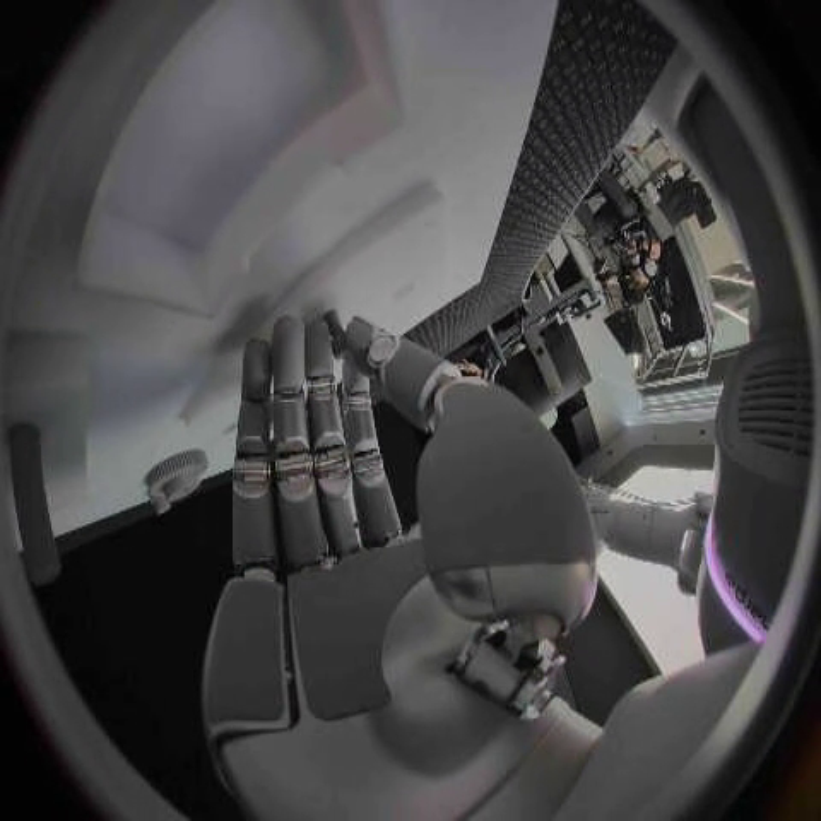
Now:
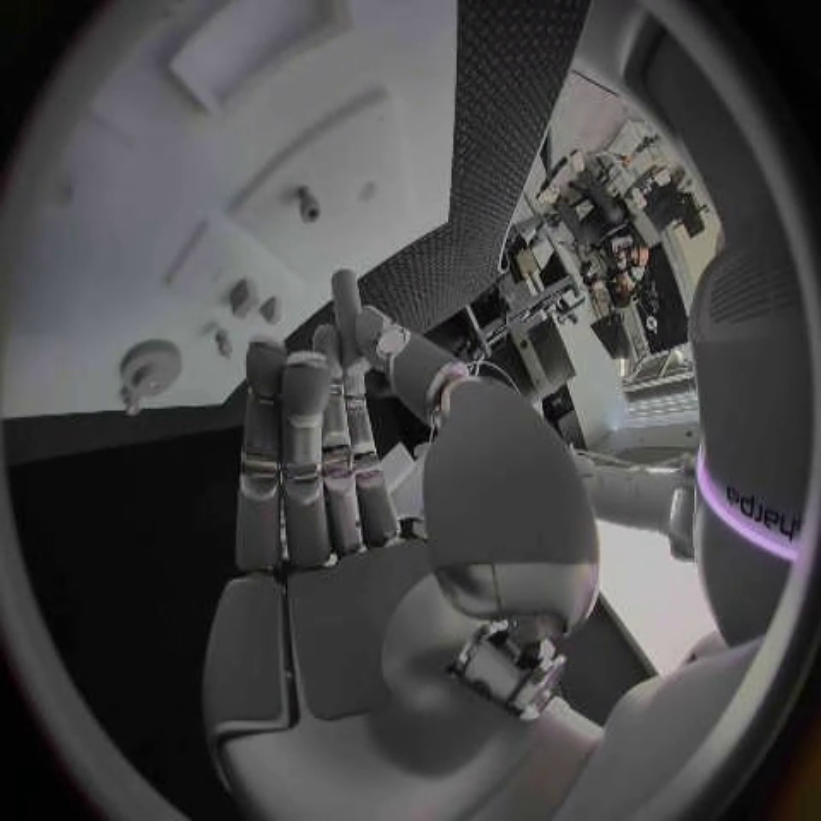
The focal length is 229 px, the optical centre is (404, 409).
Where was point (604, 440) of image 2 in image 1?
[617, 437]
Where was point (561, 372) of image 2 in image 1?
[577, 376]
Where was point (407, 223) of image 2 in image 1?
[442, 294]
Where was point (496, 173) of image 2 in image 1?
[535, 229]
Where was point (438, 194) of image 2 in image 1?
[477, 264]
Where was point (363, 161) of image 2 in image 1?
[403, 263]
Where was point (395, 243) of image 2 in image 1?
[427, 312]
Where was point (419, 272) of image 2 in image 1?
[446, 322]
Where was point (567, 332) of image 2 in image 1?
[580, 330]
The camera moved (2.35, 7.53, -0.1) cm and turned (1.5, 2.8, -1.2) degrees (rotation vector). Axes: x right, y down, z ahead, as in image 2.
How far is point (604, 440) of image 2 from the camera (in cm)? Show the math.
Same point in image 1: (617, 437)
Lens distortion: too large to triangulate
Depth by eye ≈ 257.0 cm
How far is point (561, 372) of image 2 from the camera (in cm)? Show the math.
Same point in image 1: (577, 376)
Lens distortion: too large to triangulate
Depth by eye ≈ 107.0 cm
